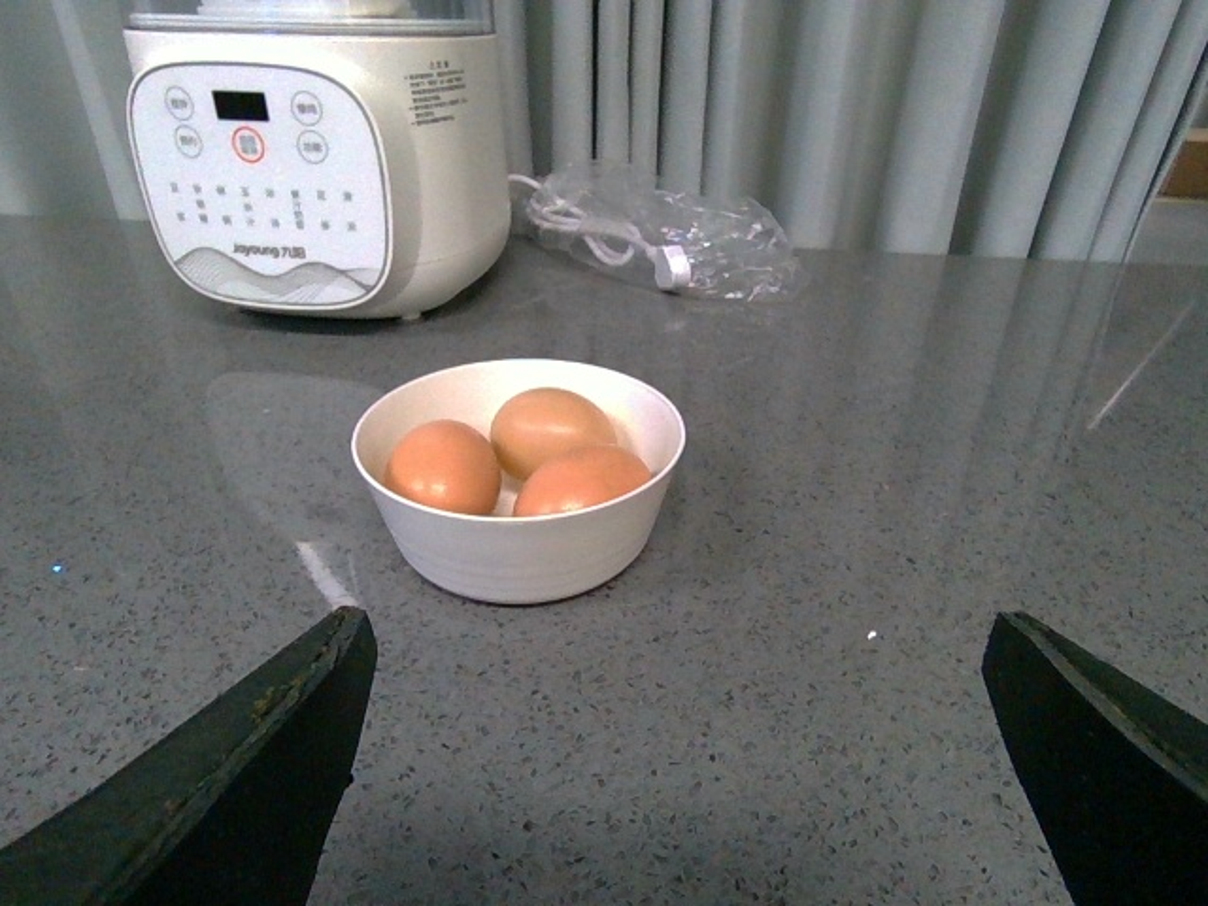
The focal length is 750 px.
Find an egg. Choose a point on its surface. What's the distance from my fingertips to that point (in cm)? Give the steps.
Where the fingertips would meet: pixel (664, 630), depth ≈ 10.0 cm
Egg: pixel (442, 467), depth ≈ 26.0 cm
Ahead = object depth - fingertip depth = 26.0 - 10.0 = 16.0 cm
Right of the fingertips ≈ -6.4 cm
Down from the fingertips ≈ -2.1 cm
Straight-line distance = sqrt(ahead^2 + right^2 + down^2) = sqrt(16.0^2 + (-6.4)^2 + (-2.1)^2) = 17.4 cm
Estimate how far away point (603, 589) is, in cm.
26.7
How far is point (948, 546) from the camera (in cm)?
29.4
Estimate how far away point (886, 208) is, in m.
0.674
